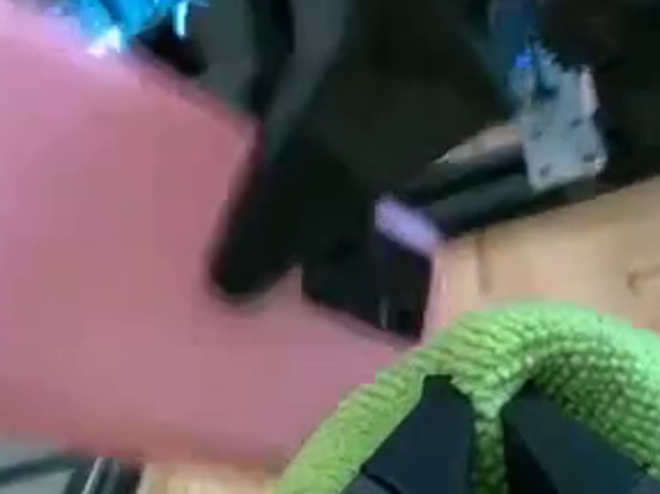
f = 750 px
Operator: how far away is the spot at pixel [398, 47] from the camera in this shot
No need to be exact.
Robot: approx. 0.16 meters
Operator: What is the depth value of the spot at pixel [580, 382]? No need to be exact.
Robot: approx. 0.10 meters
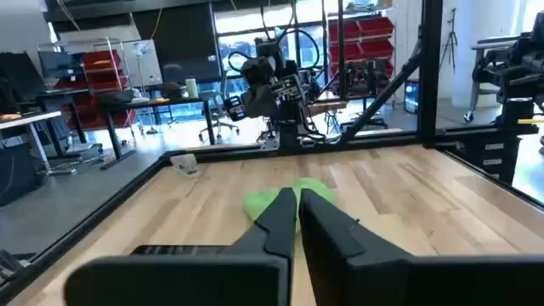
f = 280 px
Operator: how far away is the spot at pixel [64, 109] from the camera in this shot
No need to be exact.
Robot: approx. 3.37 meters
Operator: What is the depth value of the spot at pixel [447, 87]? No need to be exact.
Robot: approx. 3.78 meters
